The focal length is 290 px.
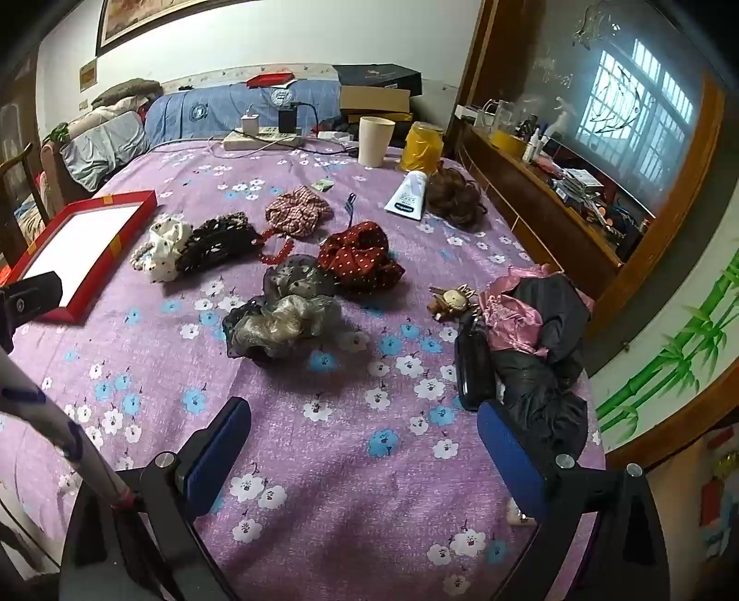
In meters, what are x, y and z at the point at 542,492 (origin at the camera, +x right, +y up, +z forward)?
(0.049, -0.048, 0.056)

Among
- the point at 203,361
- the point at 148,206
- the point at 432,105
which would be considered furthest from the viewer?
the point at 432,105

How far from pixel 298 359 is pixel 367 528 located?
0.15 m

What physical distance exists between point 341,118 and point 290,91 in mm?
425

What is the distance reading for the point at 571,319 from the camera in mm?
204

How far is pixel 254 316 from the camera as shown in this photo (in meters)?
0.18

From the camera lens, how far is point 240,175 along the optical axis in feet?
1.50

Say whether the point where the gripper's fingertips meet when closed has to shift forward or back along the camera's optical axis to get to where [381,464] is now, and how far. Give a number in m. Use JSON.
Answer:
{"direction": "forward", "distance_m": 0.063}

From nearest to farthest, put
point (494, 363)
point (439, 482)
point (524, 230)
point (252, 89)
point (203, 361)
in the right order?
point (439, 482) → point (203, 361) → point (494, 363) → point (524, 230) → point (252, 89)

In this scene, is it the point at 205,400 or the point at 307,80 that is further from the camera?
the point at 307,80

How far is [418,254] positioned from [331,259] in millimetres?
149

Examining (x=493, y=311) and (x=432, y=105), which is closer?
(x=493, y=311)

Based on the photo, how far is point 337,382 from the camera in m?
0.23

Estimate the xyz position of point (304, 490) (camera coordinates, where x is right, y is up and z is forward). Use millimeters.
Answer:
(-42, -120, 171)

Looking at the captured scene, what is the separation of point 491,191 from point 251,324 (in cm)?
80.2

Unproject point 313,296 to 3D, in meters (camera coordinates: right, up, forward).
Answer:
(-0.035, 0.016, 0.191)

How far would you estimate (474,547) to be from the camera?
0.15 m

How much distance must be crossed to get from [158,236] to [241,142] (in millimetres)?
464

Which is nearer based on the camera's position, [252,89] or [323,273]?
[323,273]

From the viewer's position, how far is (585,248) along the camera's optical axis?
406mm

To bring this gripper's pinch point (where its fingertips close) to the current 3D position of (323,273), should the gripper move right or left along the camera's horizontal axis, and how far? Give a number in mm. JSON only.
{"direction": "left", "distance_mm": 32}

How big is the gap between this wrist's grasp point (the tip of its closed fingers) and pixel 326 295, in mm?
88

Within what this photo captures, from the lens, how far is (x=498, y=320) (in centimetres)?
24.8

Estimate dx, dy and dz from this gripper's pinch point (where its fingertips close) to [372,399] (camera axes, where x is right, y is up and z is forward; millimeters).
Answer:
(5, -29, 98)

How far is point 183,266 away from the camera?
264 mm

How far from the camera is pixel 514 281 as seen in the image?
9.89 inches
